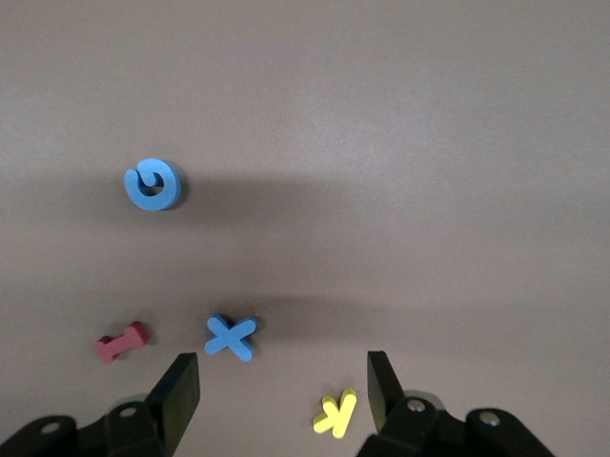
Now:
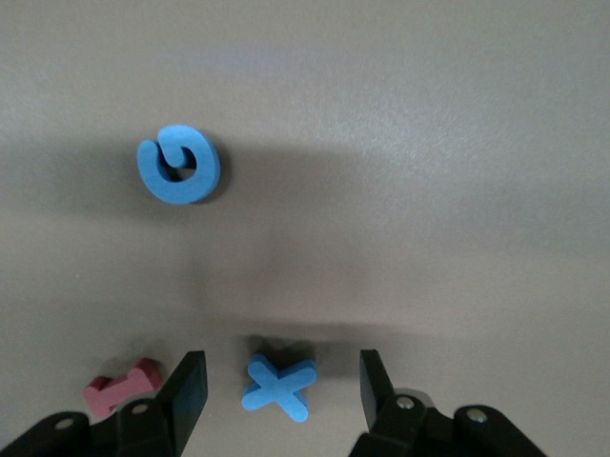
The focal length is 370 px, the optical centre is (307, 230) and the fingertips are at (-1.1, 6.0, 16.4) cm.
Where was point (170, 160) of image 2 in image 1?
[146, 181]
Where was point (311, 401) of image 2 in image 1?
[253, 344]
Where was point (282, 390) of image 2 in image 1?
[232, 337]
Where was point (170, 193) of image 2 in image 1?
[147, 203]
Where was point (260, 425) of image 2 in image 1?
[219, 365]
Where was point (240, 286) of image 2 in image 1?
[201, 265]
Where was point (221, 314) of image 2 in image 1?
[191, 287]
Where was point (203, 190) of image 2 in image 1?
[169, 200]
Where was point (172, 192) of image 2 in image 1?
[148, 203]
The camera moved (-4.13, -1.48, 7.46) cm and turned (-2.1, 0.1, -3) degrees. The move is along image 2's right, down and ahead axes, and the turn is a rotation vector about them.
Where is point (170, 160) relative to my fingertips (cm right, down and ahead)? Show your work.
In image 1: (146, 181)
Lens distortion: small
Without the rotation = (146, 181) rotated by (2.1, -0.1, 3) degrees = (147, 159)
Disparity in x = 147 - 170 = -23 px
Pixels from centre = 147 - 307 = -160 px
Depth = (focal length * move right - pixels from centre * move ahead) / disparity = (370 * (-4.13) - (-160) * 7.46) / (-23) = (-1528.1 - (-1193.6)) / (-23) = -334.5 / (-23) = 14.5 cm
Right of the camera = (x - centre x) * depth / focal length = (170 - 307) * 14.5 / 370 = -5.4 cm
Down from the camera = (y - centre y) * depth / focal length = (160 - 230) * 14.5 / 370 = -2.7 cm
Offset = (right, down, depth) - fingertips = (-5.4, -2.7, 14.5) - (-1.1, 6.0, 16.4) = (-4.3, -8.7, -1.9) cm
Between the fingers? no
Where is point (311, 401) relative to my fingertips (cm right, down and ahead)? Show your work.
In image 1: (253, 344)
Lens distortion: small
Without the rotation = (253, 344) rotated by (2.1, -0.1, 3) degrees = (247, 326)
Disparity in y = 326 - 401 = -75 px
Pixels from centre = 326 - 230 = 96 px
Depth = (focal length * move down - pixels from centre * move ahead) / disparity = (370 * (-1.48) - 96 * 7.46) / (-75) = (-547.6 - 716.16) / (-75) = -1263.76 / (-75) = 16.9 cm
Right of the camera = (x - centre x) * depth / focal length = (311 - 307) * 16.9 / 370 = 0.2 cm
Down from the camera = (y - centre y) * depth / focal length = (401 - 230) * 16.9 / 370 = 7.8 cm
Offset = (right, down, depth) - fingertips = (0.2, 7.8, 16.9) - (-1.1, 6.0, 16.4) = (1.3, 1.8, 0.5) cm
Between the fingers? no
